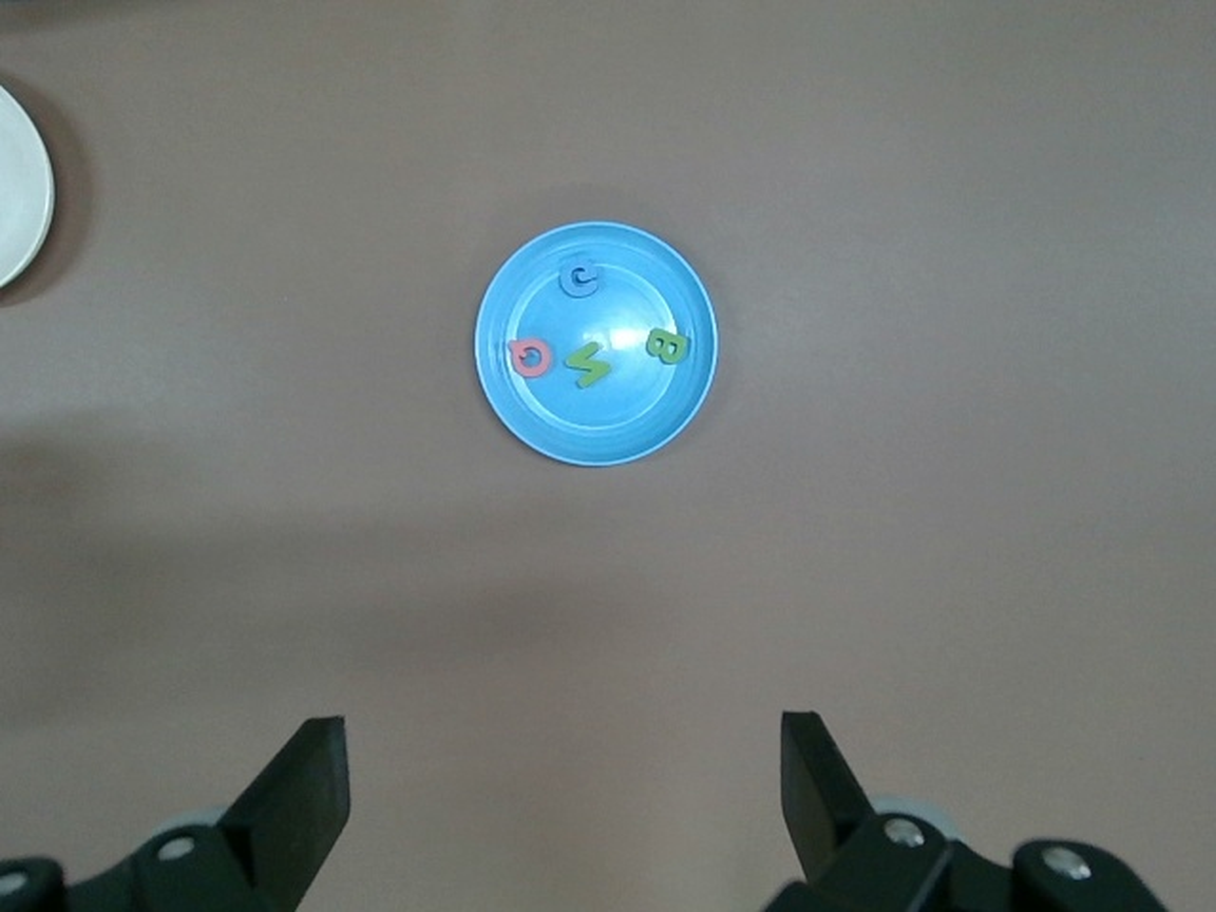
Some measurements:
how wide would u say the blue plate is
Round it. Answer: around 0.20 meters
